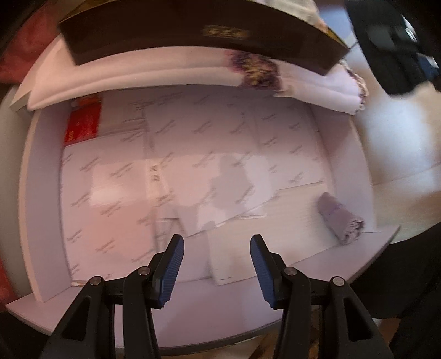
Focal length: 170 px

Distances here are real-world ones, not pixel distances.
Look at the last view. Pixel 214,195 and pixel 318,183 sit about 18.2 cm from each other.
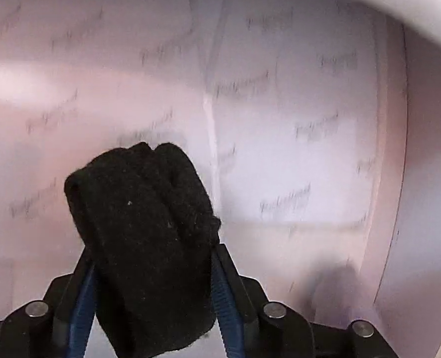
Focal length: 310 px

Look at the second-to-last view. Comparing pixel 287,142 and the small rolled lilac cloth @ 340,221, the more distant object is pixel 287,142.
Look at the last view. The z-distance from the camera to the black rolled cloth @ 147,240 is 10.0 cm.
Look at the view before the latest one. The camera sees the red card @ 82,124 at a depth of 17.2 cm.
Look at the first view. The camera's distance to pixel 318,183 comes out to 25.4 cm.
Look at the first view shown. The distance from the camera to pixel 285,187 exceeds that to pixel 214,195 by 3.2 cm.
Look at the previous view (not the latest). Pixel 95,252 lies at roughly 14.8 cm from the camera.
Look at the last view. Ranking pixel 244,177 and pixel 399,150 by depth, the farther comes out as pixel 399,150.
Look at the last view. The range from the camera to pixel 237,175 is 16.3 cm.
